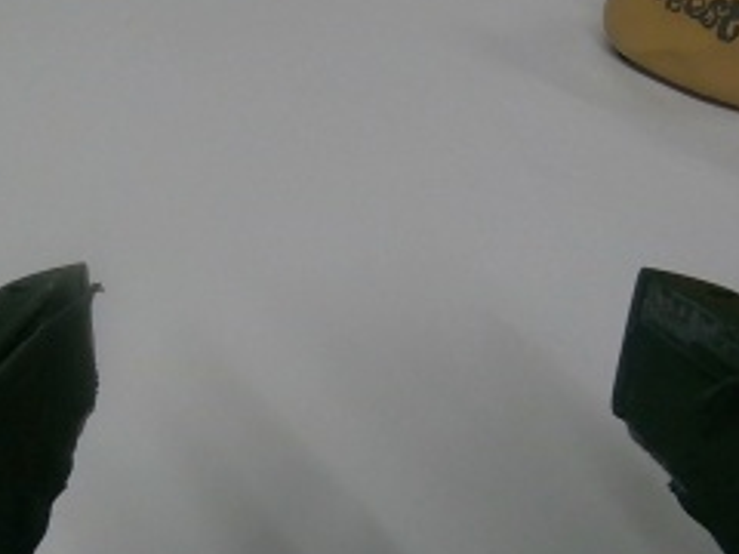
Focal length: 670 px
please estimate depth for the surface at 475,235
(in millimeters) about 210 mm
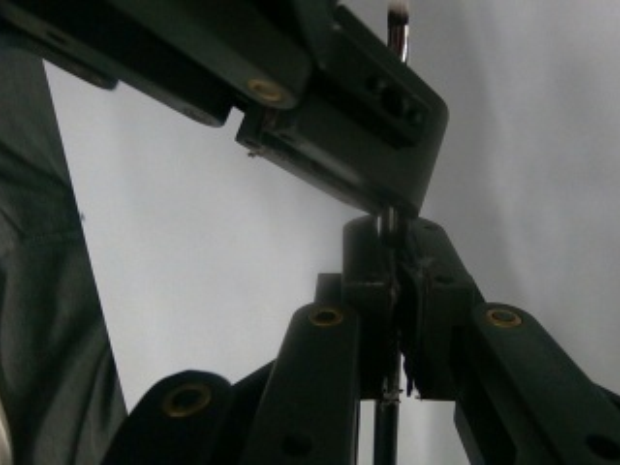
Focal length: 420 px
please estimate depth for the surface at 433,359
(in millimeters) about 76 mm
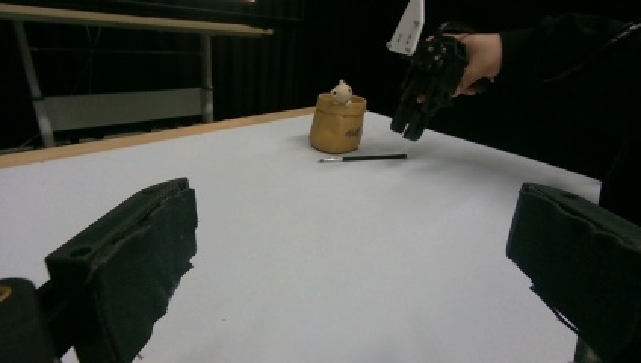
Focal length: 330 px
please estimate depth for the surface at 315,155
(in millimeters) about 489 mm
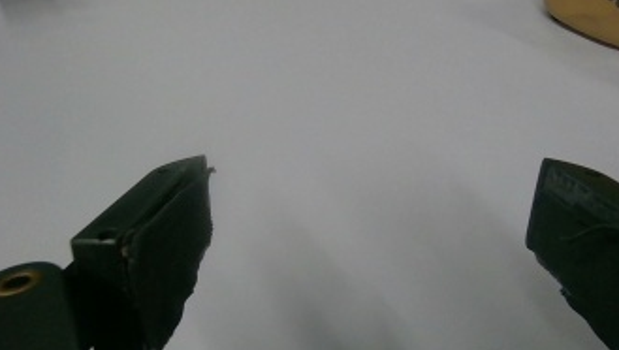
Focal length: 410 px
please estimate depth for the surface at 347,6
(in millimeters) about 285 mm
